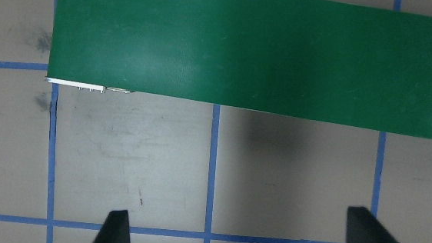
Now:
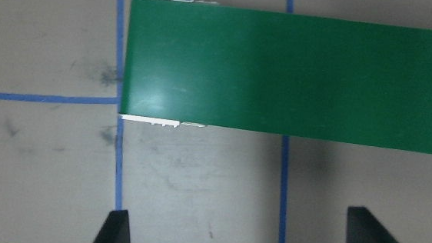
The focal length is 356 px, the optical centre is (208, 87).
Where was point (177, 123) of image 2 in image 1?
[103, 88]
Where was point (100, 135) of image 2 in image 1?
[35, 101]
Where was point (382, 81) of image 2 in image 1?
[304, 54]
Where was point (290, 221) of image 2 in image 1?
[219, 191]
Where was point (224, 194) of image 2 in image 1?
[156, 163]
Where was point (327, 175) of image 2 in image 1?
[256, 148]
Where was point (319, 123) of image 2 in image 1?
[241, 93]
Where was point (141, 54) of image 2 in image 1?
[69, 18]
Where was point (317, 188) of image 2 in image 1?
[246, 160]
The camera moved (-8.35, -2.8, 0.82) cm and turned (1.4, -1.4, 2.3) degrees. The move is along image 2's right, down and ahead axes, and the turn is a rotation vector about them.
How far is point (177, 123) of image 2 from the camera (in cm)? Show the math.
In image 1: (103, 88)
Lens distortion: small
With the camera's turn undone = (103, 88) rotated by (-1.4, 1.4, -2.3) degrees = (113, 101)
Parallax in x = 113 - 177 = -64 px
Pixels from centre = 113 - 208 = -95 px
Depth = (focal length * move right - pixels from centre * move ahead) / parallax = (356 * (-8.35) - (-95) * 0.82) / (-64) = (-2972.6 - (-77.9)) / (-64) = -2894.7 / (-64) = 45.2 cm
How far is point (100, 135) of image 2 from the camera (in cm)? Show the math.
In image 1: (35, 101)
Lens distortion: small
With the camera's turn undone = (35, 101) rotated by (-1.4, 1.4, -2.3) degrees = (46, 116)
Parallax in x = 46 - 100 = -54 px
Pixels from centre = 46 - 208 = -162 px
Depth = (focal length * move right - pixels from centre * move ahead) / parallax = (356 * (-8.35) - (-162) * 0.82) / (-54) = (-2972.6 - (-132.84)) / (-54) = -2839.76 / (-54) = 52.6 cm
